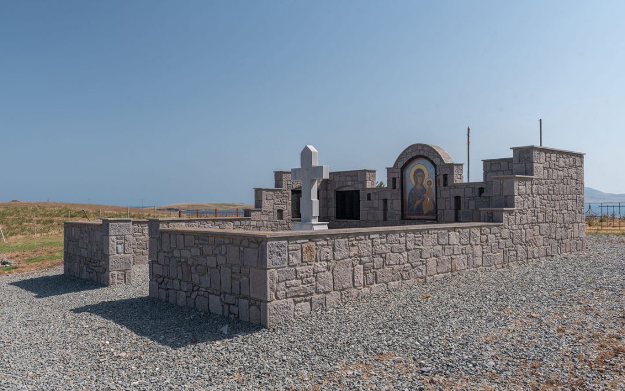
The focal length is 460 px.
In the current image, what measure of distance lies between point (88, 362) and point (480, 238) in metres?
8.58

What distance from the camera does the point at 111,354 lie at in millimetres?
6328

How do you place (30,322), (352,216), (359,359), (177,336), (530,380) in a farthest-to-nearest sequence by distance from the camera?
(352,216) → (30,322) → (177,336) → (359,359) → (530,380)

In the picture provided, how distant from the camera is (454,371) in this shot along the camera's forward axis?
502 centimetres

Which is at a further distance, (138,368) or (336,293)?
(336,293)

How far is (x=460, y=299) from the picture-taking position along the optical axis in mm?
8094

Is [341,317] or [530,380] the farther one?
[341,317]

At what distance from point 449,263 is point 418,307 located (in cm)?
272

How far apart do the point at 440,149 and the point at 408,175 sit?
1.55 metres

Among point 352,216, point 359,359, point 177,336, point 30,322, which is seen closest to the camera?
point 359,359

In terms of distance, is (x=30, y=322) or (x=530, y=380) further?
(x=30, y=322)

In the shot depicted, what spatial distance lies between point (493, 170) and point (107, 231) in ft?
37.6

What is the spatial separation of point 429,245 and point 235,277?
4.23m

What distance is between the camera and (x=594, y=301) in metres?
7.66

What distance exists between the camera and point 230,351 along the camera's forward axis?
241 inches

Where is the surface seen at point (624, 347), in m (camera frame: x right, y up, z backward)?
(3.69, -1.80, -5.41)

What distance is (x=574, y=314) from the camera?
22.8ft

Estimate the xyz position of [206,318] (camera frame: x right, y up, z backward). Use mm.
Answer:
(-1791, -2090, -7730)

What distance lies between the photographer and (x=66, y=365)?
19.6ft

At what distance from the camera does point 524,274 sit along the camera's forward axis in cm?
1054

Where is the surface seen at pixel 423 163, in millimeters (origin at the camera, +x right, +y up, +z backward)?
(3927, 1148, -16156)

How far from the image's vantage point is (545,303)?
7.67 m

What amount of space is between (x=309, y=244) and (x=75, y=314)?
16.1 ft
